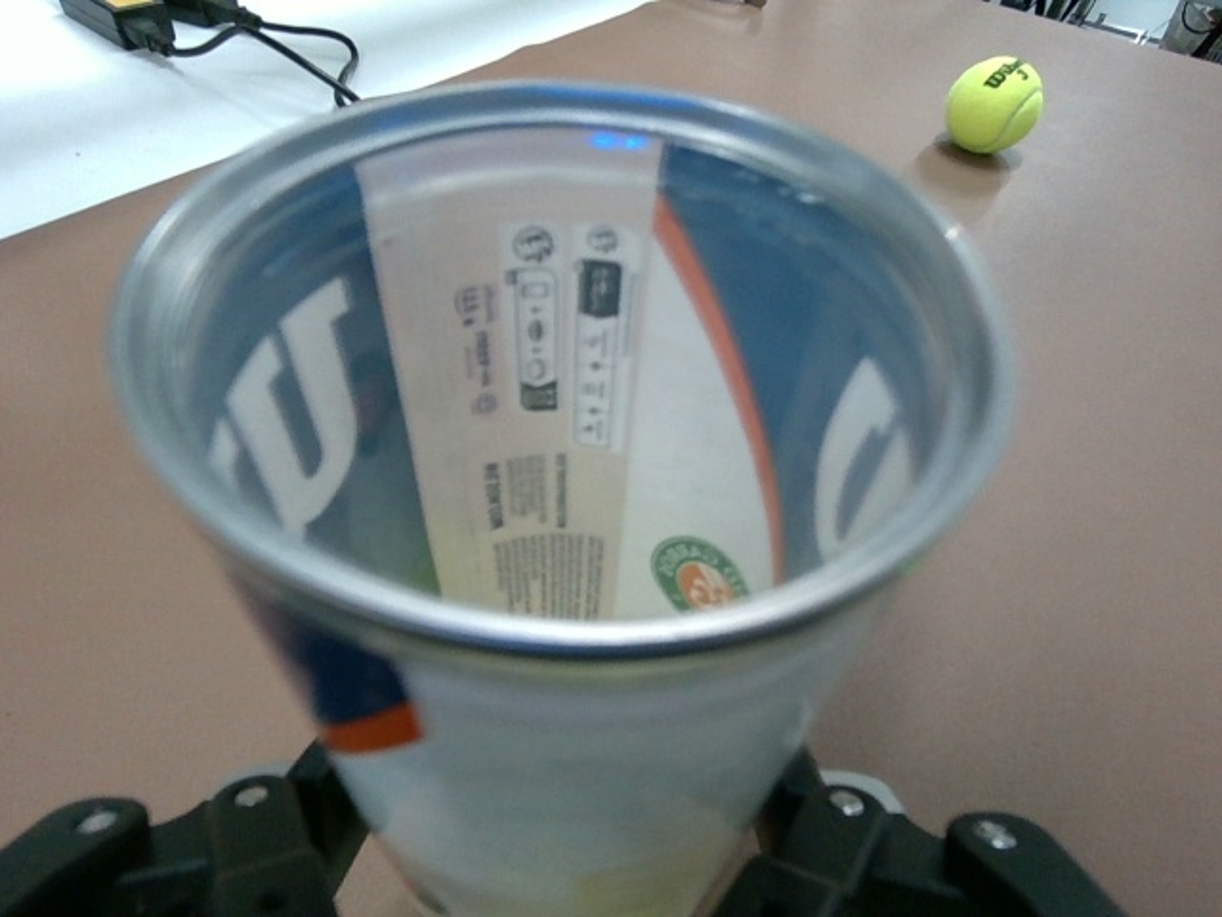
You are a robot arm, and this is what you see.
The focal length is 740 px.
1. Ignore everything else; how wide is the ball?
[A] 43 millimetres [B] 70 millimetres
[B]
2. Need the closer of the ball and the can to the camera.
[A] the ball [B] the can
[B]
